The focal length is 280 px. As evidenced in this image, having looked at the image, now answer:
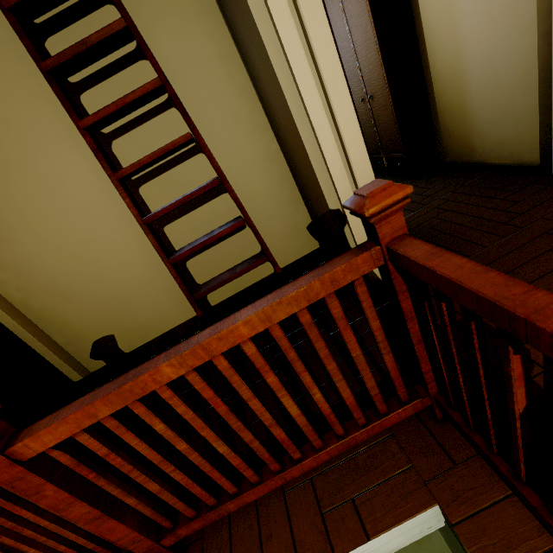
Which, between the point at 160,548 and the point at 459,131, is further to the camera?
the point at 459,131

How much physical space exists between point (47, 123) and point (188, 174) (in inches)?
39.0

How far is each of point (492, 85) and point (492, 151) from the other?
616mm

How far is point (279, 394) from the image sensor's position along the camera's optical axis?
3.32 ft

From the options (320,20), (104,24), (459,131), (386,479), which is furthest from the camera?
(459,131)

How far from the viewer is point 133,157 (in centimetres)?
215

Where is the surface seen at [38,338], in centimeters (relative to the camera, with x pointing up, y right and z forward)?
(-55, -211, 245)

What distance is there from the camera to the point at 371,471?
3.90 feet

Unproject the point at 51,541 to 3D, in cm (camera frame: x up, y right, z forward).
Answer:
(-103, -88, 108)

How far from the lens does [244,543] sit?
119cm

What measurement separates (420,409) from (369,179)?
138cm

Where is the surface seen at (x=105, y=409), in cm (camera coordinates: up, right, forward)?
(-41, -53, 86)

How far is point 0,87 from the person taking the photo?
1.84 m

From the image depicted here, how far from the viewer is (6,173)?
2.03 m

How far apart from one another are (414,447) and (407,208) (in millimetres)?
2453

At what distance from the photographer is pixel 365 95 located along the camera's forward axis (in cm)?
357

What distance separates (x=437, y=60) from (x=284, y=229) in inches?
95.6

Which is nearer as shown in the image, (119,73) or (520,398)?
(520,398)

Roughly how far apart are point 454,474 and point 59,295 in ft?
9.86

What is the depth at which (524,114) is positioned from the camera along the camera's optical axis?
2.39 metres

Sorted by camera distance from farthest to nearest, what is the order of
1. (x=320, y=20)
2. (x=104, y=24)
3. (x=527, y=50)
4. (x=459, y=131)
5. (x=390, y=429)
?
(x=459, y=131), (x=527, y=50), (x=104, y=24), (x=320, y=20), (x=390, y=429)

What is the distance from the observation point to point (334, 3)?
3248 millimetres
